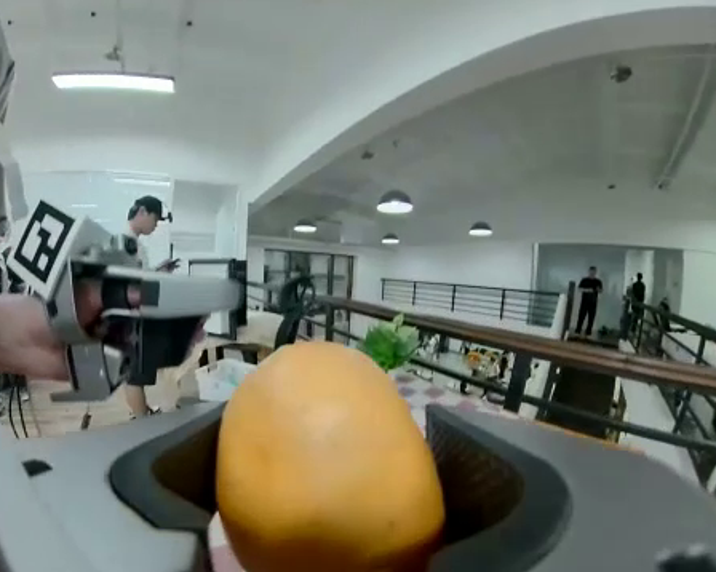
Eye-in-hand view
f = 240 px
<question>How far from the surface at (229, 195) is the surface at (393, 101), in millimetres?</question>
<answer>approximately 2888mm</answer>
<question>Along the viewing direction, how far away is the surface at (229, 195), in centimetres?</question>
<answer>approximately 312.7cm</answer>
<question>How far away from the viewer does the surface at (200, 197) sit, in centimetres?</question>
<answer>approximately 297.2cm</answer>
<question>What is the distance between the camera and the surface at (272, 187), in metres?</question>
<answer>approximately 2.573m</answer>
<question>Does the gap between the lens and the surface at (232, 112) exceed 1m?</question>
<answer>yes</answer>
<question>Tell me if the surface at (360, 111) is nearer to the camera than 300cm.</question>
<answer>yes</answer>
